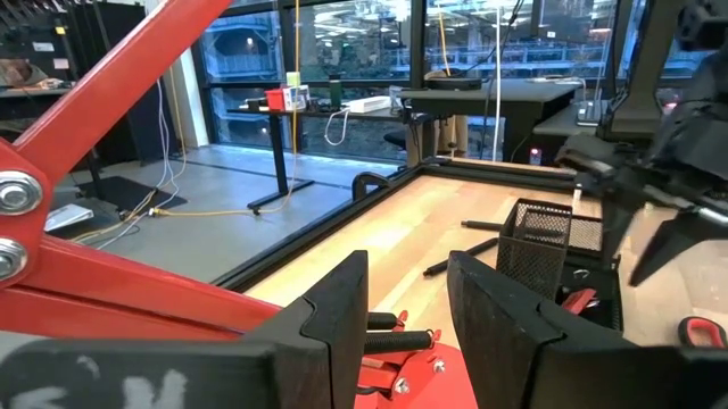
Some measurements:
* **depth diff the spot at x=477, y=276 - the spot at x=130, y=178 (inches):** -139
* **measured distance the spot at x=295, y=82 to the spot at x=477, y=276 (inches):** 104
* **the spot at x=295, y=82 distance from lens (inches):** 99
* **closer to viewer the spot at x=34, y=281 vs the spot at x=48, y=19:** spot at x=34, y=281
